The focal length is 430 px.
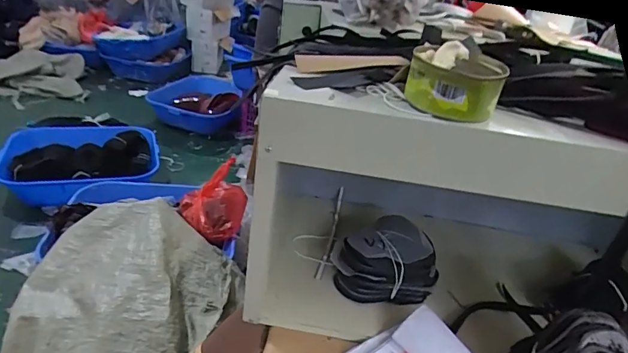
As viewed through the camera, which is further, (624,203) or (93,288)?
(93,288)

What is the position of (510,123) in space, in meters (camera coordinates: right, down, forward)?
(0.179, -0.048, 0.396)

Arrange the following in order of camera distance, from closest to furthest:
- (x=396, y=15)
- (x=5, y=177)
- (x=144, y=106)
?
(x=396, y=15), (x=5, y=177), (x=144, y=106)

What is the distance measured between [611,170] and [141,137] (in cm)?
161.2

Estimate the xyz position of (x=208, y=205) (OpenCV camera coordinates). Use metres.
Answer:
(-0.345, 0.095, 1.416)

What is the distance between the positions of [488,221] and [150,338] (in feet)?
1.997

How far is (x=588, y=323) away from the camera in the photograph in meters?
0.390

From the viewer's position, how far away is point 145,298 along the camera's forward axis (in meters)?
0.793

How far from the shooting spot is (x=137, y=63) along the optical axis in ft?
6.590

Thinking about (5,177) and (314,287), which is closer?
(314,287)

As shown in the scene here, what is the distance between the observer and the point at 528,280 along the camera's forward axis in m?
0.598

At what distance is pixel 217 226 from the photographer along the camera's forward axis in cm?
140.4

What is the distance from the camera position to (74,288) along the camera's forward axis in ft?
2.630

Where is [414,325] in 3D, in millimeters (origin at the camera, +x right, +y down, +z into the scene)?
(108, 161, 469)

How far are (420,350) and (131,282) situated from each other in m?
0.574

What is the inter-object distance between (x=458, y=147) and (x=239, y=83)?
5.792 ft

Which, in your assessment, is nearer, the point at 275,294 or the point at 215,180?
the point at 275,294

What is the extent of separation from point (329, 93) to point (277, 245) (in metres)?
0.272

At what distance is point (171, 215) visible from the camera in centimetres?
92.1

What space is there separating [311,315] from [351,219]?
0.191 meters

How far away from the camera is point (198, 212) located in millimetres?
1439

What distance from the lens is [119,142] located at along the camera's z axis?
5.367 feet

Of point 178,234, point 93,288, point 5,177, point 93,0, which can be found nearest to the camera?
point 93,288
